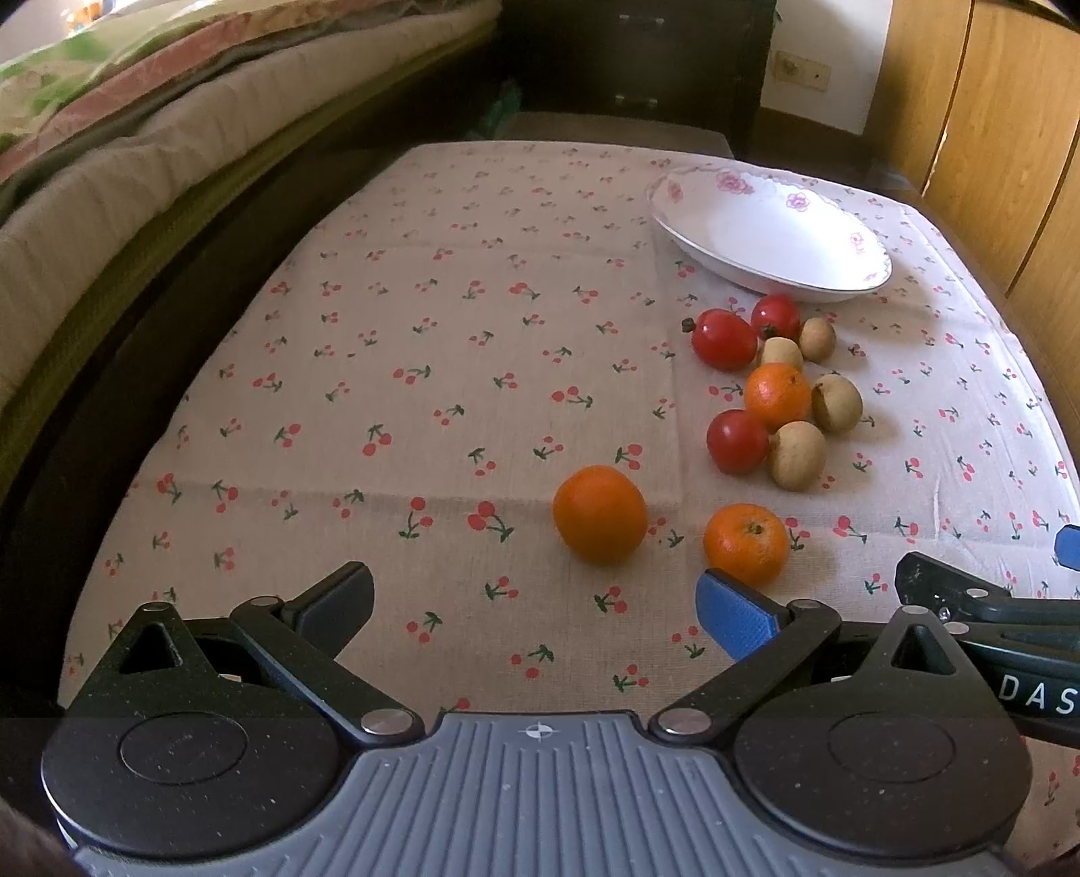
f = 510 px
**Question:** Against the cherry-print cloth @ [470, 336], is the plate @ [767, 233] positioned right or left in this shot?
**Answer:** right

**Question:** right or left: where does the orange @ [598, 510] have to go to get to the plate @ [767, 233]?
**Answer:** right

**Question:** To place the red tomato @ [736, 440] at the plate @ [767, 233], would a person move it down or up in the picture?
**Answer:** up

**Question:** Would a robot that picked up the red tomato @ [736, 440] and carried it to the plate @ [767, 233] need to move it farther from the camera or closer to the camera?
**Answer:** farther

**Question:** Looking at the picture, would you say the cherry-print cloth @ [470, 336] is left or right of the red tomato @ [736, 440]?
**Answer:** left

**Question:** The plate @ [767, 233] is the goal; which way does the orange @ [598, 510] move relative to the camera: farther or closer?
**Answer:** farther

